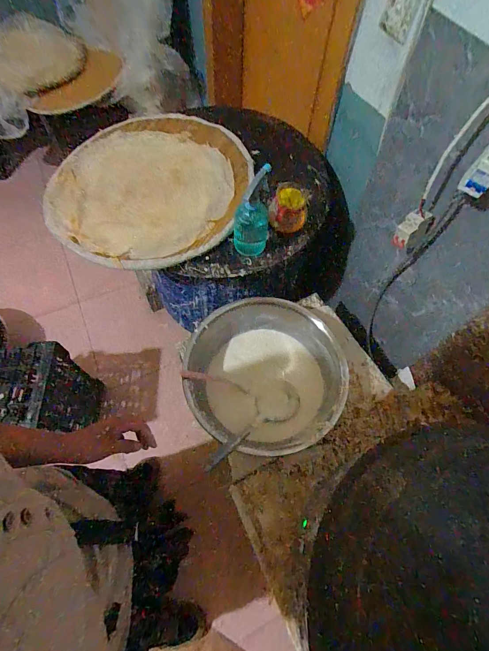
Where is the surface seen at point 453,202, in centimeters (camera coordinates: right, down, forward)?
(43.6, -25.6, 69.9)

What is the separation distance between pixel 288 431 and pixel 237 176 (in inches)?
27.64

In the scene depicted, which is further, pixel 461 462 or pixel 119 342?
pixel 119 342

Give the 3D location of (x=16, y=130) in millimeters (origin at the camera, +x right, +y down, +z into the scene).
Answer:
(-1056, -902, 1551)

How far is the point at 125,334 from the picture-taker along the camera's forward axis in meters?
1.569

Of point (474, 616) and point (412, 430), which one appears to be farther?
point (412, 430)

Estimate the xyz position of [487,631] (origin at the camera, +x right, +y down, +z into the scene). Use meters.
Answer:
(0.396, 0.500, 0.547)

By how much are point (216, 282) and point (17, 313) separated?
3.509ft

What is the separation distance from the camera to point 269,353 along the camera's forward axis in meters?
0.943

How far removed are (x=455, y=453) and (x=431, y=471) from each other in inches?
2.75

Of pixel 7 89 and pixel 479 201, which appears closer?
pixel 479 201

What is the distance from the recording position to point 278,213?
814 mm

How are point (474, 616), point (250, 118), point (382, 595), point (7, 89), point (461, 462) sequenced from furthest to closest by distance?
point (7, 89), point (250, 118), point (461, 462), point (382, 595), point (474, 616)

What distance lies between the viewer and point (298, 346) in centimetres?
93.1

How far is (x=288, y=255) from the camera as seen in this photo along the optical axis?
0.899 m

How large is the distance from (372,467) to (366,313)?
50.0 centimetres

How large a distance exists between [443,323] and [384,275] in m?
0.222

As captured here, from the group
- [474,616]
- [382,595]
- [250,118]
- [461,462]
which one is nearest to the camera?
[474,616]

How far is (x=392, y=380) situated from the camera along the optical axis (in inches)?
42.68

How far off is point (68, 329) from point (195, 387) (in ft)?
3.349

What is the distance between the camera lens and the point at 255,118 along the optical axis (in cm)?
106.4

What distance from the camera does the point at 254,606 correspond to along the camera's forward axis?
3.931ft

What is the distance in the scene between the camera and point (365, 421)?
0.884 metres
